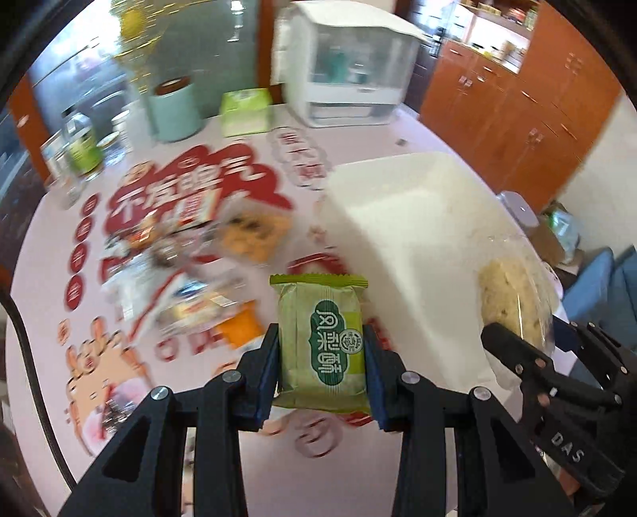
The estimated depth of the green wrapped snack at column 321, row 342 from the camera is 9.8 centimetres.
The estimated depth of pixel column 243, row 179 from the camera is 37.7 centimetres.
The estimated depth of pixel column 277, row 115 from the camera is 49.6 centimetres.
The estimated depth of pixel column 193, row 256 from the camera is 27.6 centimetres.
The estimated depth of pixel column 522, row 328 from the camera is 9.8 centimetres.
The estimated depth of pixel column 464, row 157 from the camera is 157.1 centimetres.
